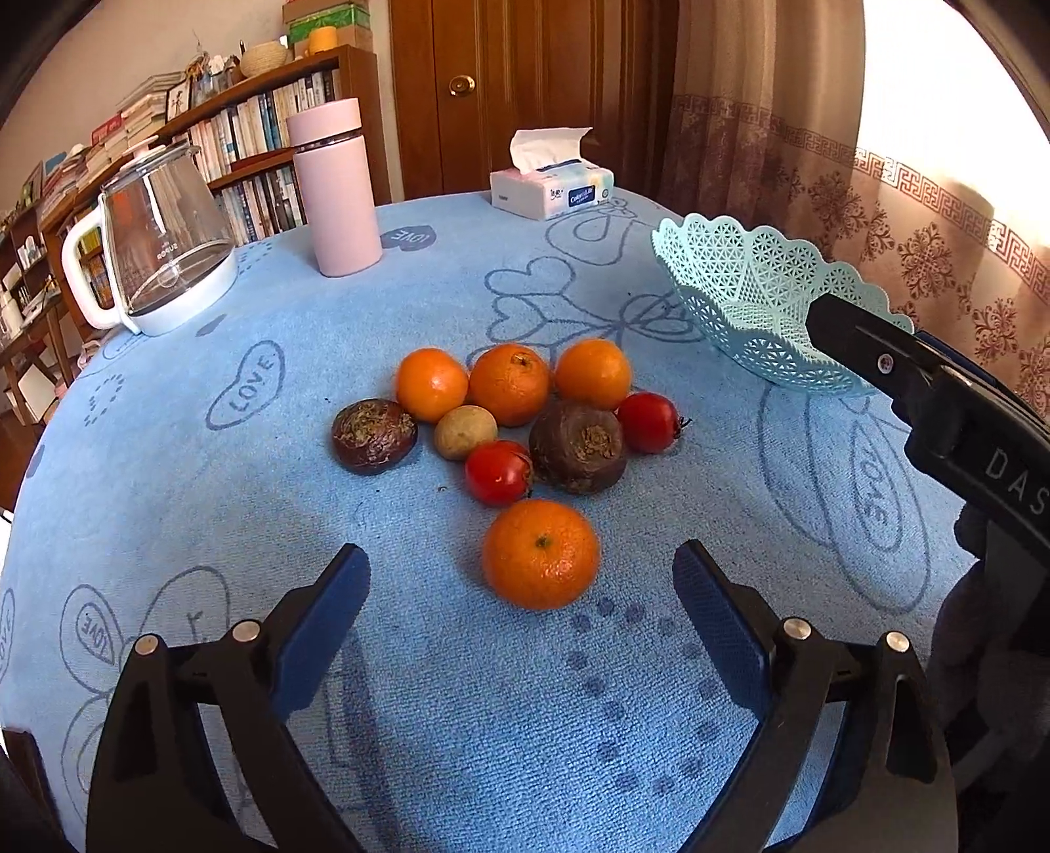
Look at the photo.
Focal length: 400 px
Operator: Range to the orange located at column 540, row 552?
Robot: approx. 122 millimeters
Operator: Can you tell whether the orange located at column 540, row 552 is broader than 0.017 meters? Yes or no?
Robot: yes
